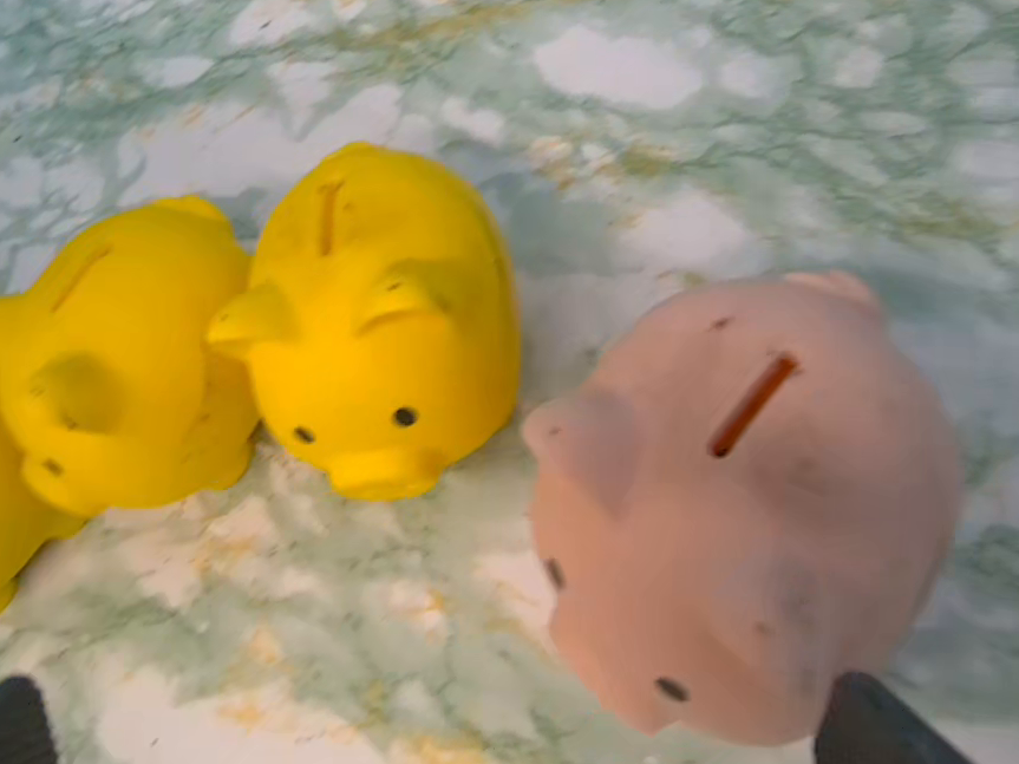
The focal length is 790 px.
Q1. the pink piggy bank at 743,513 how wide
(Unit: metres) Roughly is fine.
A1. roughly 0.11 metres

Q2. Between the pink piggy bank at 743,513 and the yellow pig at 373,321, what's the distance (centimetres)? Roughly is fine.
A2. roughly 11 centimetres

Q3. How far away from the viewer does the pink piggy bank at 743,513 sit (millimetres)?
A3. roughly 176 millimetres

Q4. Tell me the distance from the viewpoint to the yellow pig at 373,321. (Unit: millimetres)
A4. roughly 241 millimetres

